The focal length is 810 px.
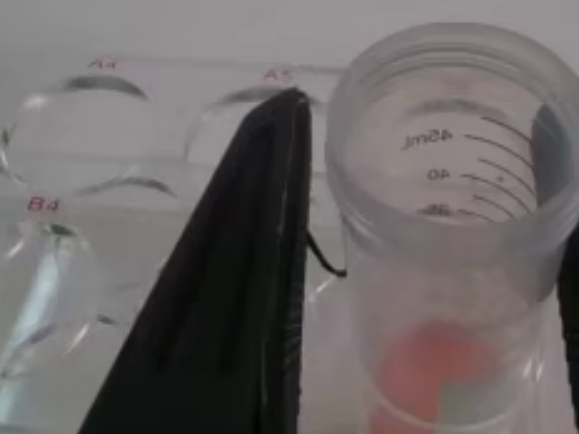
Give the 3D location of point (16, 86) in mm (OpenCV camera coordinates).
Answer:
(-86, -42, 260)

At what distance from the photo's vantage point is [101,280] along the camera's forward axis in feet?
0.699

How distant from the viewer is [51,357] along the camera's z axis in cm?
19.9

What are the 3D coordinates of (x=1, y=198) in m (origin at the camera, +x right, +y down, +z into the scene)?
(-0.080, -0.006, 0.232)

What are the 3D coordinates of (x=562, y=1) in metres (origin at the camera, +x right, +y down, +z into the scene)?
(0.093, -0.073, 0.263)

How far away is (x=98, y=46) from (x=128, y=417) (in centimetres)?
21.2

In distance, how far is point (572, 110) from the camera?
0.314 ft

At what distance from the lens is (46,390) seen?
0.637 feet

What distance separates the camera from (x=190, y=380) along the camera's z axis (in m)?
0.078

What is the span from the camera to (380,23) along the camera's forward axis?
0.862 feet

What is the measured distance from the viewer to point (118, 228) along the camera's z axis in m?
0.224

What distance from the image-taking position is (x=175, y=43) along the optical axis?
0.870 ft

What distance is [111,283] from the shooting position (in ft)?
0.697
